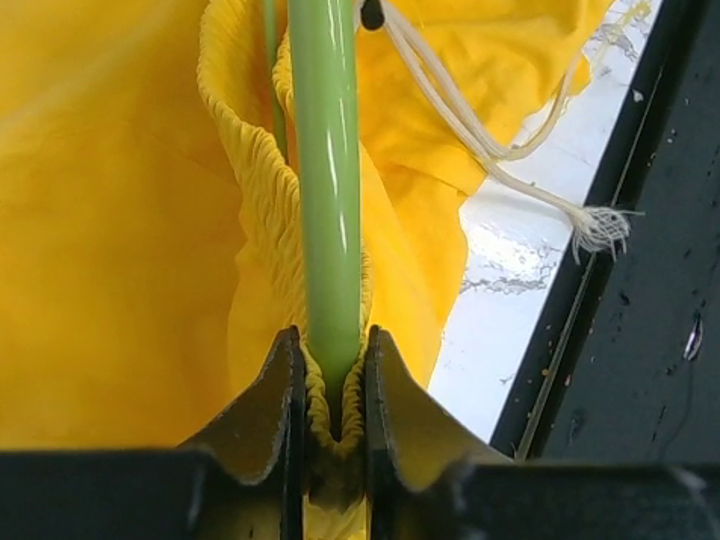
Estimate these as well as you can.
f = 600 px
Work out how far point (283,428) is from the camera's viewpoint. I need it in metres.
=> 0.087 metres
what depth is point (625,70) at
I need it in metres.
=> 0.330 metres
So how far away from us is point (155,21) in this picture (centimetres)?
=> 23.0 centimetres
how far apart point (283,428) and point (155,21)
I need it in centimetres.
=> 20.0 centimetres
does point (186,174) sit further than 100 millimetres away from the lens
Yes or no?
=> Yes
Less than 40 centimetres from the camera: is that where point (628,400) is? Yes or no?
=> Yes
